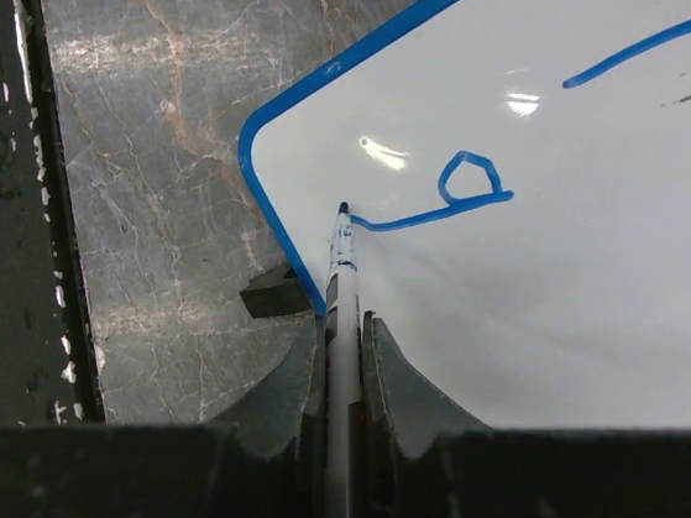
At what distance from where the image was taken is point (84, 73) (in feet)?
0.701

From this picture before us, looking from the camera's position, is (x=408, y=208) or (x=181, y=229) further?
(x=181, y=229)

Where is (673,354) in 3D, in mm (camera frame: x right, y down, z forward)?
(96, 28, 153)

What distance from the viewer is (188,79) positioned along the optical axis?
0.219 metres

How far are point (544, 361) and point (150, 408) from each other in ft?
0.542

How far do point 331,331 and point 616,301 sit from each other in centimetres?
8.8

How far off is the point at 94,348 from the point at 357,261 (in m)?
0.122

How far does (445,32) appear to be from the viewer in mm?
146

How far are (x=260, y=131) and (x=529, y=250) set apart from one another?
0.101 meters

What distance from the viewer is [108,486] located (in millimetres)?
32

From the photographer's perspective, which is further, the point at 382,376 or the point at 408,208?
the point at 408,208

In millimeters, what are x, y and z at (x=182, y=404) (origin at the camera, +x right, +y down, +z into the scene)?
(-72, 64, 235)

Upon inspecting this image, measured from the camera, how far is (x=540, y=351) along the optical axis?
0.173 meters

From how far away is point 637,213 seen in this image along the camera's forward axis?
0.466ft

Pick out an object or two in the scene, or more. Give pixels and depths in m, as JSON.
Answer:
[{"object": "whiteboard", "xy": [598, 292], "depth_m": 0.156}]

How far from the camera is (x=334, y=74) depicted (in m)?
0.168

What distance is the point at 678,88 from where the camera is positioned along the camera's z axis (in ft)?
0.414

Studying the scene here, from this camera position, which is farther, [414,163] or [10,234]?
[10,234]
